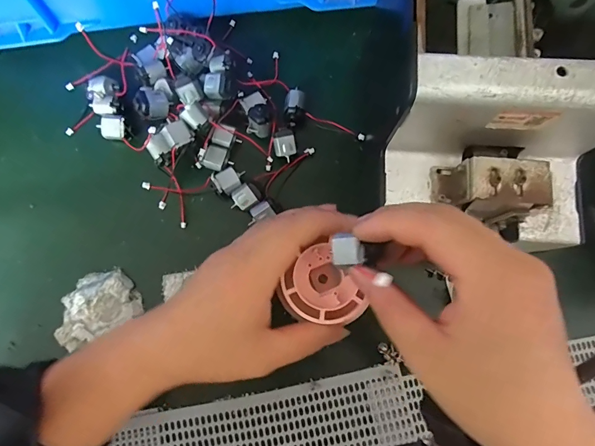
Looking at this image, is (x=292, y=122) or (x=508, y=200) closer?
(x=508, y=200)

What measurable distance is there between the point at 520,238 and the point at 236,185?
202mm

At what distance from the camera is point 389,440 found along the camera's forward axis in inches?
11.01

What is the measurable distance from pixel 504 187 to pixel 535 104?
1.90 inches

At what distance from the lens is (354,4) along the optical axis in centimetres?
31.1

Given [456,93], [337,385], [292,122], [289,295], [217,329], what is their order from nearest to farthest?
[456,93], [217,329], [289,295], [337,385], [292,122]

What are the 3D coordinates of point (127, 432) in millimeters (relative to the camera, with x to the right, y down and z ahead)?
(-125, 154, 283)

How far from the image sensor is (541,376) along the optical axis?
0.463 feet

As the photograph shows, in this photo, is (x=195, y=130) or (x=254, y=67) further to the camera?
(x=254, y=67)

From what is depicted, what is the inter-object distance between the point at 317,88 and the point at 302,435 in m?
0.28

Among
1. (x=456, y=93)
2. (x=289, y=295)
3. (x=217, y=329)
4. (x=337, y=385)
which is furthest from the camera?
(x=337, y=385)

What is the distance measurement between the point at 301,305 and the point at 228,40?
0.25m

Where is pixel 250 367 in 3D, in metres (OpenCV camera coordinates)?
(-0.025, 0.079, 0.211)

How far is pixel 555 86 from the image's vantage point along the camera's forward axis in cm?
18.1

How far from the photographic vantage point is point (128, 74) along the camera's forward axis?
312 millimetres

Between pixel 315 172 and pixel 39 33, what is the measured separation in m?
0.25

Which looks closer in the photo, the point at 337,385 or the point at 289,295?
the point at 289,295

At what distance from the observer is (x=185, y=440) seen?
28.4 centimetres

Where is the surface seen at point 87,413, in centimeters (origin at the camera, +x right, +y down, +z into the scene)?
(-10.9, 9.8, 19.9)

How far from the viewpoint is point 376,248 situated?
0.626 ft

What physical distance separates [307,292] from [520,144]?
0.520ft

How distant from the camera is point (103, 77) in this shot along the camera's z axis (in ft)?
1.02

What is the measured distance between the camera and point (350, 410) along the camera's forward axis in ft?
0.94
